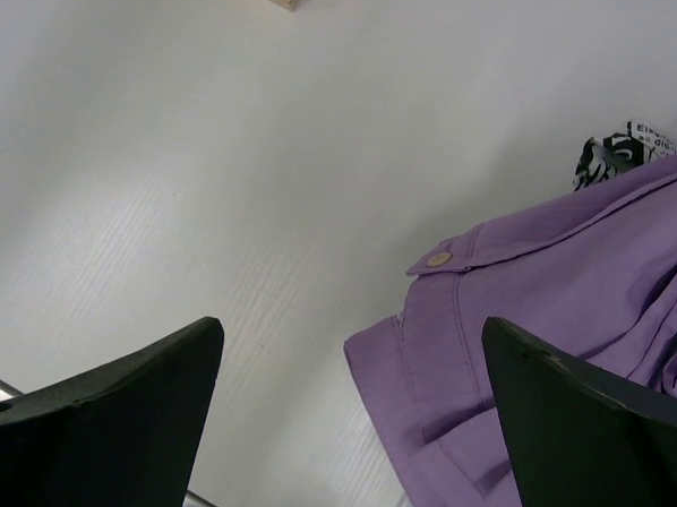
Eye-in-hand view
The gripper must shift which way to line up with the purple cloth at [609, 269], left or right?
To bring the tool in line with the purple cloth at [609, 269], nudge it right.
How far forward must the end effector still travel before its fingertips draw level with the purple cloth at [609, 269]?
The forward distance from the fingertips along the approach axis to the purple cloth at [609, 269] is 4.4 cm.
